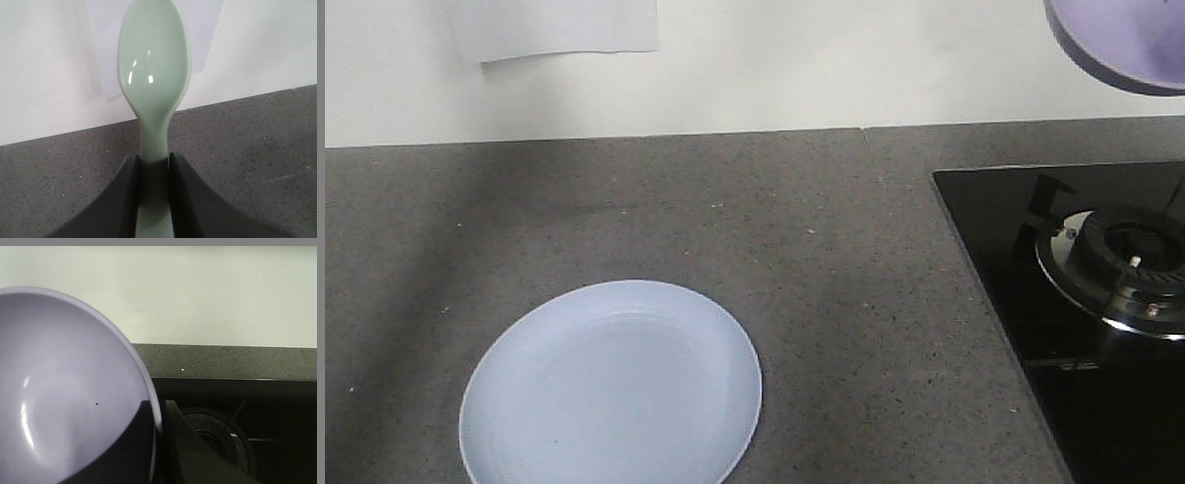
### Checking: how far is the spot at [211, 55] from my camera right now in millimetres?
468

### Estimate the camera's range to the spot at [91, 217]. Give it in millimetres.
68

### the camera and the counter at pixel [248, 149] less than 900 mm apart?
yes

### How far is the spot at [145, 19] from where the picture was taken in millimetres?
112

